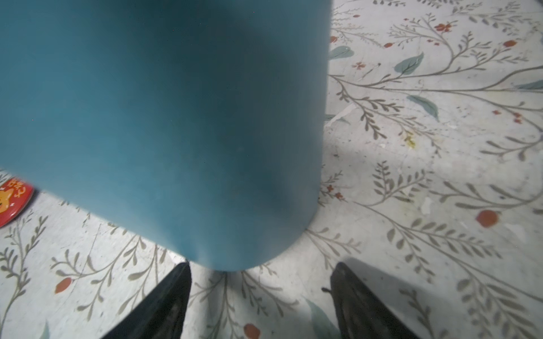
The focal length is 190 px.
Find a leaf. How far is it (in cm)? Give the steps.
Position in the image: (428, 106)
Opposite edges: (412, 95), (437, 113)
Apparent size = √((437 − 412)² + (113 − 95)²) = 31 px
Physical size ≈ 2.1 cm
Distance = focal length × physical size / apparent size = 190 × 2.1 / 31 = 12.9 cm
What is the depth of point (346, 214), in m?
0.110
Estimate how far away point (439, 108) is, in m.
0.133
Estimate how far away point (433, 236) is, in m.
0.097
